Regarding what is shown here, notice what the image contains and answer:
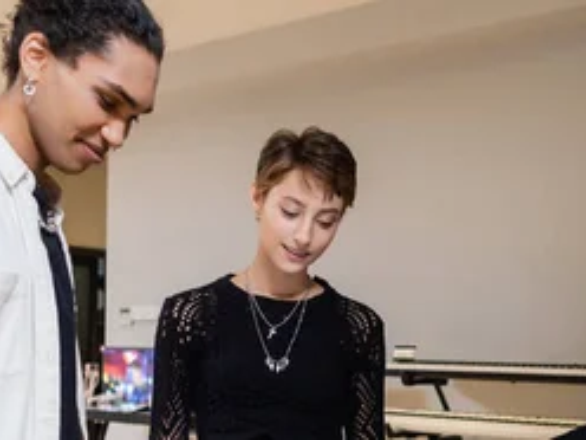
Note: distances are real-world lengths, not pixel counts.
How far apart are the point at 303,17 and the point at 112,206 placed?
5.82 ft

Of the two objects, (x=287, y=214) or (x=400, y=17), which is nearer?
(x=287, y=214)

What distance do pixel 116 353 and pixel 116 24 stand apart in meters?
3.83

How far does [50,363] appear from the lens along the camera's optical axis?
3.28ft

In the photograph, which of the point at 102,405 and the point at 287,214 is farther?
the point at 102,405

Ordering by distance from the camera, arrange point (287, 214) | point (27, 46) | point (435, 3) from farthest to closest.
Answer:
point (435, 3) > point (287, 214) > point (27, 46)

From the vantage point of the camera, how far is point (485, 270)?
3973mm

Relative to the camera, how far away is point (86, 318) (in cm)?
849

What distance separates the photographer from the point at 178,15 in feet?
13.8

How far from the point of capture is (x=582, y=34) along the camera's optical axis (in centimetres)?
373

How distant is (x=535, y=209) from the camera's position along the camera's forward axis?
3.83m

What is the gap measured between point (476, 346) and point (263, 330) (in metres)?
2.53

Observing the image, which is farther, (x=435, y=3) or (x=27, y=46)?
(x=435, y=3)

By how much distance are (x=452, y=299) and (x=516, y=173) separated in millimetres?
516

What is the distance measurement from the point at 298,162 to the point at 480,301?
253 centimetres

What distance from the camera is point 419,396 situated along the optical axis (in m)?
4.17

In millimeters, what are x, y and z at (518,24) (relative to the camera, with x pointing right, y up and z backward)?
(729, 630, -3686)

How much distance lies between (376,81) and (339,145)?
2.78 metres

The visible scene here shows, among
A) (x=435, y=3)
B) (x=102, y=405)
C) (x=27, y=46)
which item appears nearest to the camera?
(x=27, y=46)

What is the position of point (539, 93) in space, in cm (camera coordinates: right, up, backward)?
(83, 43, -385)

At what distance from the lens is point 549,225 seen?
3.78m

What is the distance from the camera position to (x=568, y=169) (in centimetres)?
374

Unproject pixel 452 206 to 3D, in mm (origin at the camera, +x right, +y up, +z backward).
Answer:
(572, 47, -4092)
